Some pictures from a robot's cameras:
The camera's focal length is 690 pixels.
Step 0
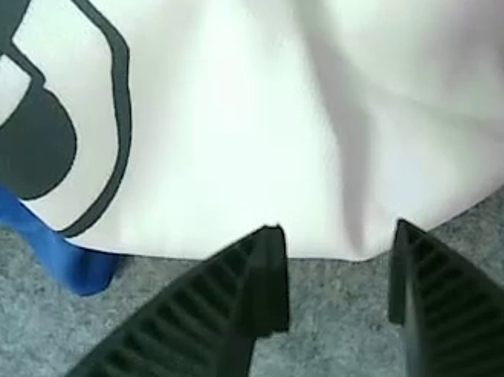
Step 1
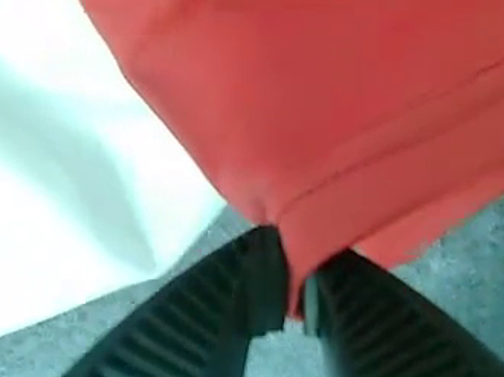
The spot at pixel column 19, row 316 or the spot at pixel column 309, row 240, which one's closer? the spot at pixel column 309, row 240
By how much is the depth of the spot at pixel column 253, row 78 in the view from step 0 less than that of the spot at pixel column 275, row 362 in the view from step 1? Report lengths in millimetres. 72 millimeters
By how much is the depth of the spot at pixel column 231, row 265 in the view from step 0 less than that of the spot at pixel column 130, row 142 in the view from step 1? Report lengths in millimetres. 62 millimeters
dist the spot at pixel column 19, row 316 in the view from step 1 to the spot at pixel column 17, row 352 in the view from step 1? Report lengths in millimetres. approximately 68 millimeters
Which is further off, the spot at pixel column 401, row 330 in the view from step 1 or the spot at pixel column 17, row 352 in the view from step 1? the spot at pixel column 17, row 352 in the view from step 1
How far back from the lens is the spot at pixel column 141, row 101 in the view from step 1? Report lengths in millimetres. approximately 180 millimeters
